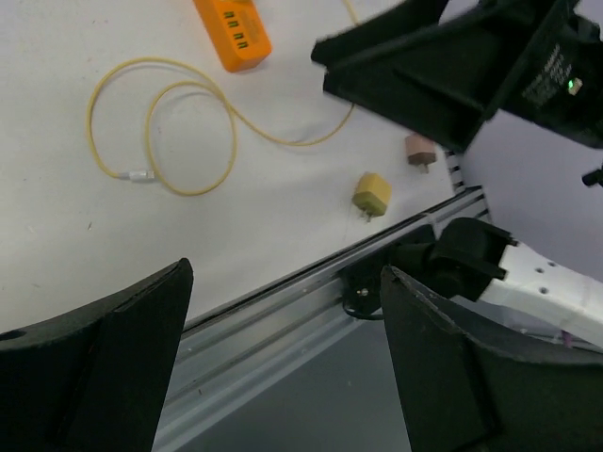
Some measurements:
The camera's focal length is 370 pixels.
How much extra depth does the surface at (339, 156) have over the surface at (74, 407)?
41.3 cm.

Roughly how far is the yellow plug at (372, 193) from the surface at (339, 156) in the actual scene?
6.5 cm.

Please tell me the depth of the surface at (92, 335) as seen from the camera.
8.0 cm.

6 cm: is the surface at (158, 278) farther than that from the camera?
Yes.

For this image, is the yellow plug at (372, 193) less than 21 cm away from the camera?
No.

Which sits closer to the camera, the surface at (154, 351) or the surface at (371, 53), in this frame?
The surface at (154, 351).

